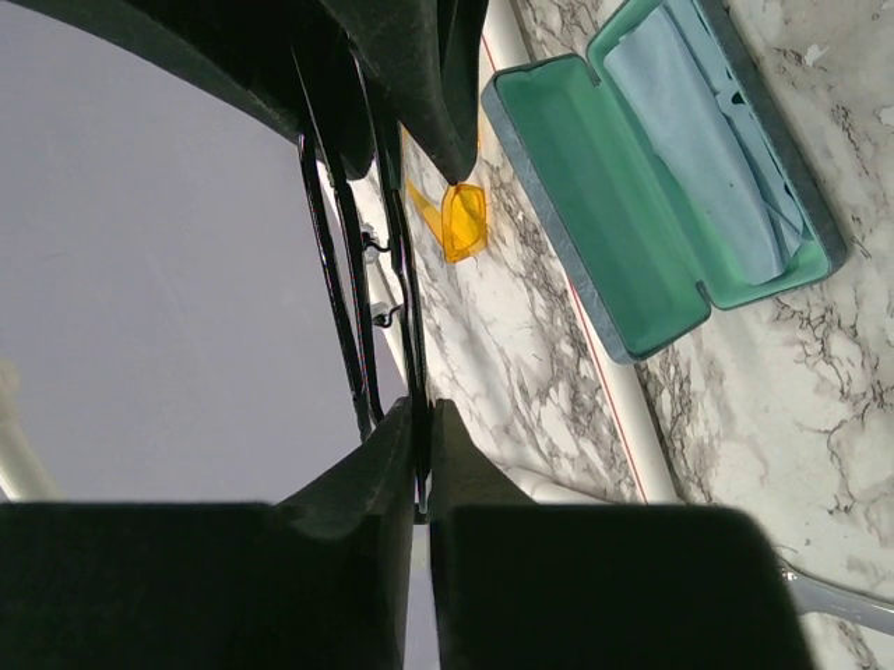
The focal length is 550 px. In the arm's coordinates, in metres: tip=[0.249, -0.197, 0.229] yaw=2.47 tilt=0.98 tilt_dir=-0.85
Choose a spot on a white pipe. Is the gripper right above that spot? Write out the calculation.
White pipe: at (504, 42)
Where the gripper would land: (826, 208)
Gap right in the picture: about -0.202 m
Gap up in the picture: about 0.030 m
Picture right, in the arm's axes = (cos(yaw), sin(yaw)) = (cos(2.47), sin(2.47)) = (-0.783, 0.622)
Picture up, in the arm's axes = (-sin(yaw), cos(yaw)) = (-0.622, -0.783)
Move = gap right * picture right + gap up * picture up = -0.202 * (-0.783, 0.622) + 0.030 * (-0.622, -0.783) = (0.140, -0.149) m
Goal = tip + move = (0.249, -0.197) + (0.140, -0.149) = (0.389, -0.346) m
Distance to move = sqrt(0.140^2 + (-0.149)^2) = 0.204 m
Lined up (within 0.02 m)? 0.204 >= 0.02, so no
